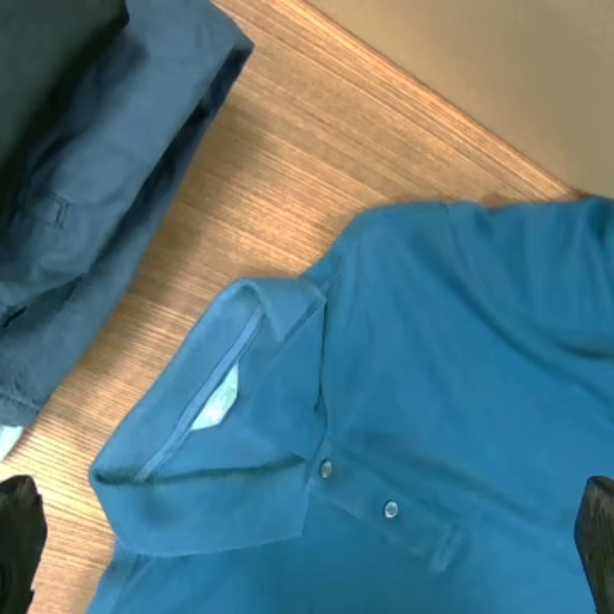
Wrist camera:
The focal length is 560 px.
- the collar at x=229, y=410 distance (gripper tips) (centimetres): 28
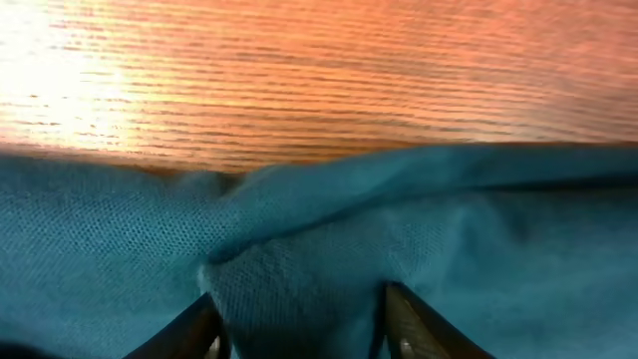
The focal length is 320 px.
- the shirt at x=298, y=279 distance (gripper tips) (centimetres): 1
